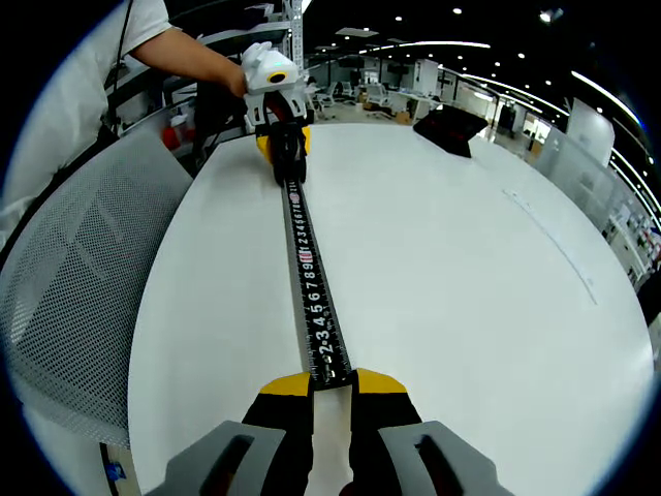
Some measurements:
Question: Tell me the width of the tape measure @ (324, 343) in the real world. In meters, please.
Answer: I'd put it at 0.025 metres.

